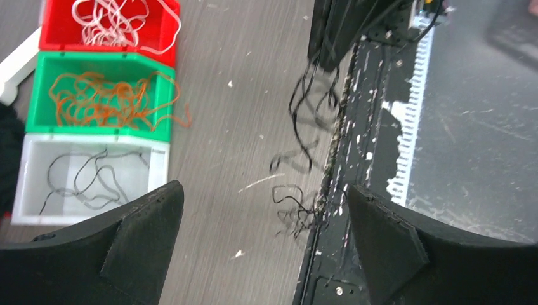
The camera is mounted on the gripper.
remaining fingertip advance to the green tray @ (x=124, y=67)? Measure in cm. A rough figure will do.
28 cm
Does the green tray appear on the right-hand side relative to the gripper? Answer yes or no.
no
